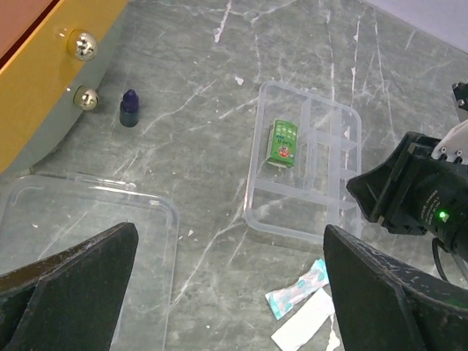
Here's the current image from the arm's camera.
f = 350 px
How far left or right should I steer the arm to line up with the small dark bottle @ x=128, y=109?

Seen from the wrist camera, the small dark bottle @ x=128, y=109 is offset from the fingertips by 12.5cm left.

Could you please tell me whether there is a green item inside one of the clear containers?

Yes, there is.

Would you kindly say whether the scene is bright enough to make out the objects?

The scene is lit well enough for the objects to be made out clearly.

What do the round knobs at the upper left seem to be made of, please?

They seem to be made of shiny metal.

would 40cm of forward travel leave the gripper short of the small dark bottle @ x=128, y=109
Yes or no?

no

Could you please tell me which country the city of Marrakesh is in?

Morocco

